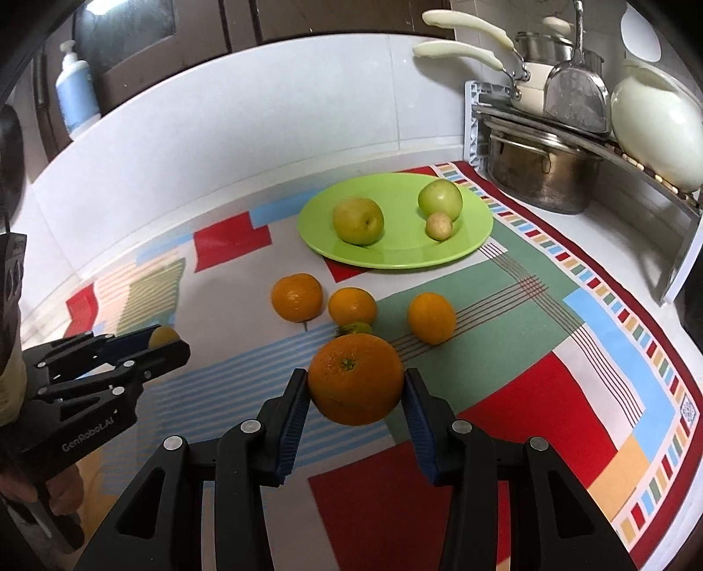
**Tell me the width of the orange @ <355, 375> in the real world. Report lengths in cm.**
about 4.0 cm

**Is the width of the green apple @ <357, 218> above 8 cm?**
no

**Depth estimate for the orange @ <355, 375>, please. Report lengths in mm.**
about 101 mm

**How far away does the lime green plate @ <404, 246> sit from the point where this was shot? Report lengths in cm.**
about 26.2 cm

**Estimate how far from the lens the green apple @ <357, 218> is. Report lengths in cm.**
about 24.3 cm

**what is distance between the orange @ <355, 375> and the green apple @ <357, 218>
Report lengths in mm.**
about 177 mm

